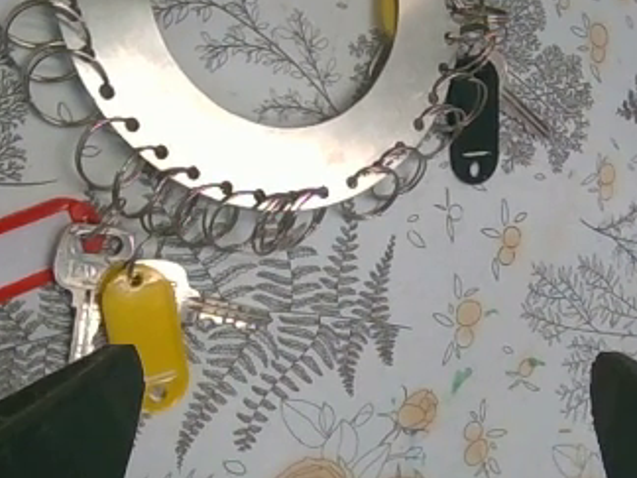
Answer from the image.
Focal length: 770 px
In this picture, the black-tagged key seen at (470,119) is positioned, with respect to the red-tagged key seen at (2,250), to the right.
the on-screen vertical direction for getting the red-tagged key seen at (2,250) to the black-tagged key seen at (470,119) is up
